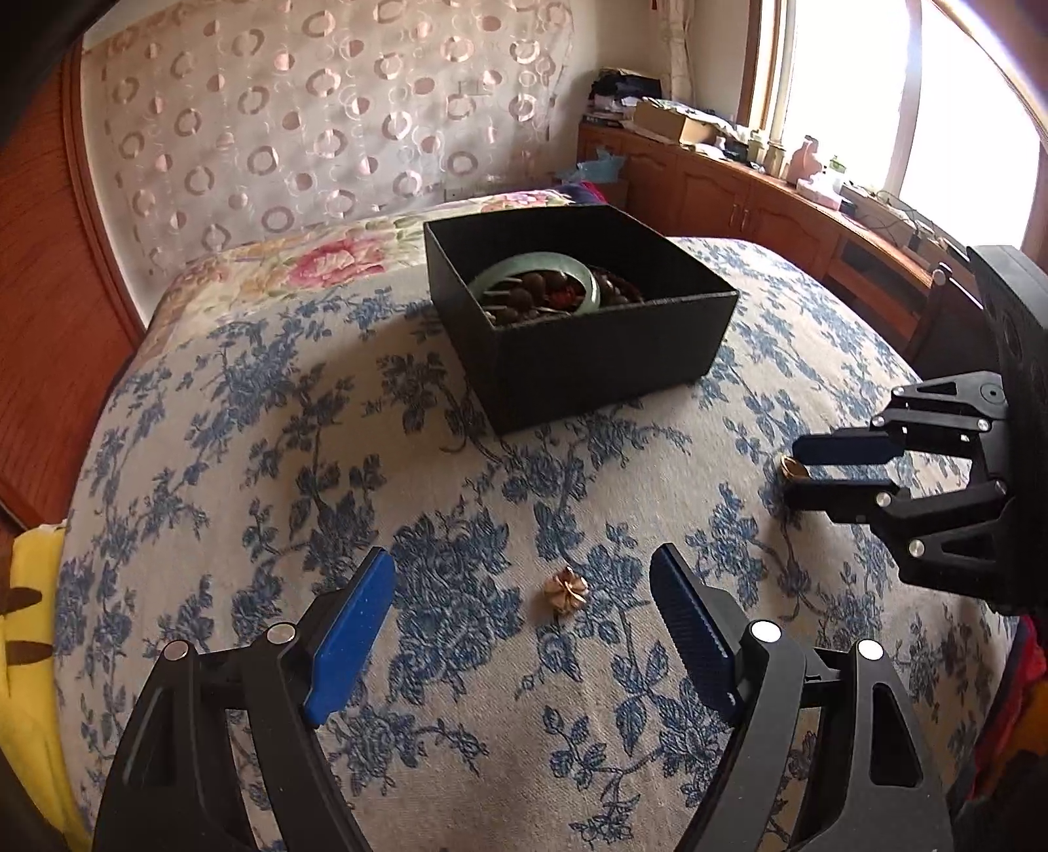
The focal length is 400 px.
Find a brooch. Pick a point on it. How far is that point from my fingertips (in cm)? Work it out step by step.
Where the fingertips would meet: pixel (522, 551), depth ≈ 13.1 cm
Brooch: pixel (565, 590), depth ≈ 13.0 cm
Ahead = object depth - fingertip depth = 13.0 - 13.1 = -0.1 cm
Right of the fingertips ≈ 1.4 cm
Down from the fingertips ≈ 1.4 cm
Distance = sqrt(ahead^2 + right^2 + down^2) = sqrt((-0.1)^2 + 1.4^2 + 1.4^2) = 2.0 cm
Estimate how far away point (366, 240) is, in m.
0.981
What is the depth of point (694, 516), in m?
0.155
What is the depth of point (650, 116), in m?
1.285
